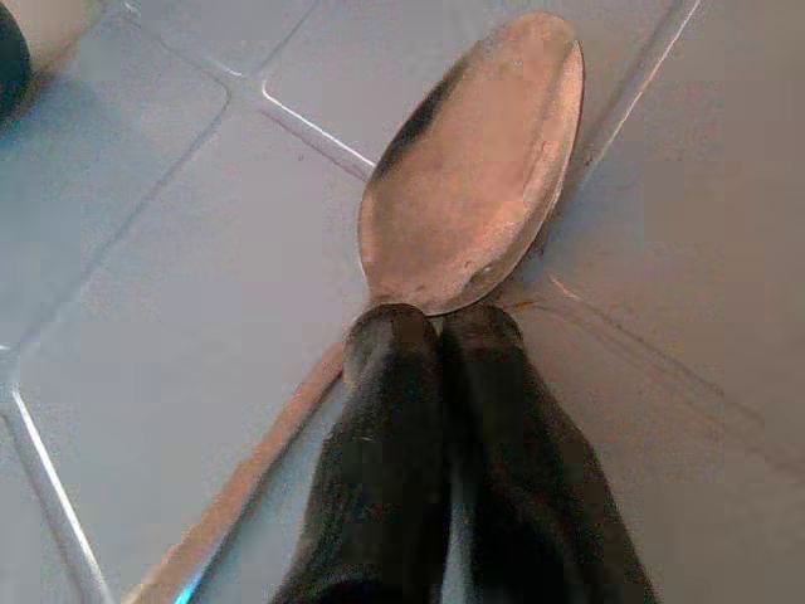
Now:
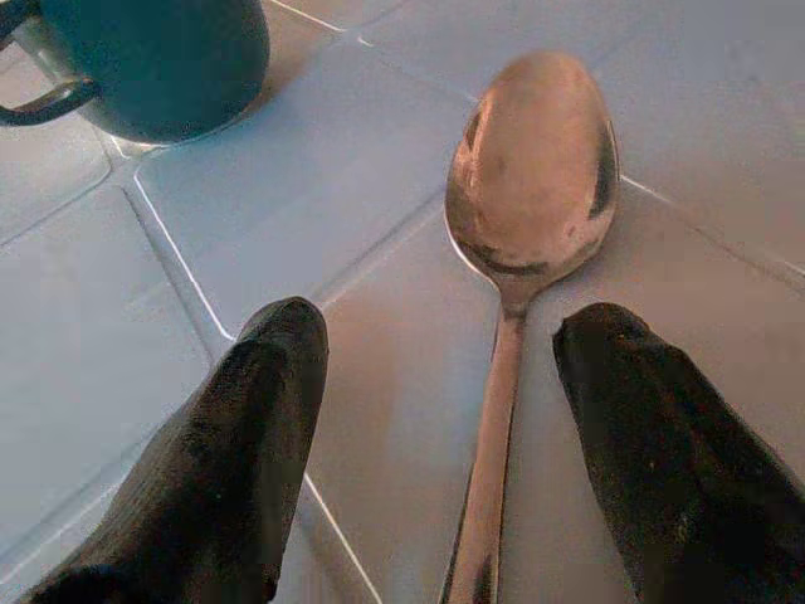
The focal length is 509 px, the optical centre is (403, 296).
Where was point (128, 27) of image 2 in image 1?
out of view
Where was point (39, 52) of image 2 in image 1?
out of view
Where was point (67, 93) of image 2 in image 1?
out of view
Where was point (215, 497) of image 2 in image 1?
on the gripper
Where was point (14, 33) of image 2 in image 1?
out of view
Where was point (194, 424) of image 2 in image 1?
on the gripper
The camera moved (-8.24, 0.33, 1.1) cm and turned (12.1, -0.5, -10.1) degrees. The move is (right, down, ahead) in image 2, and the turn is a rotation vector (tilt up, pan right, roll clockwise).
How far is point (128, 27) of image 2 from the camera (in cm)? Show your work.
Match in image 1: out of view, so can't triangulate
Depth by eye ≈ 15.2 cm
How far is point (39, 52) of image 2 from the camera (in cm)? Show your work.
Match in image 1: out of view, so can't triangulate
Depth by eye ≈ 15.4 cm
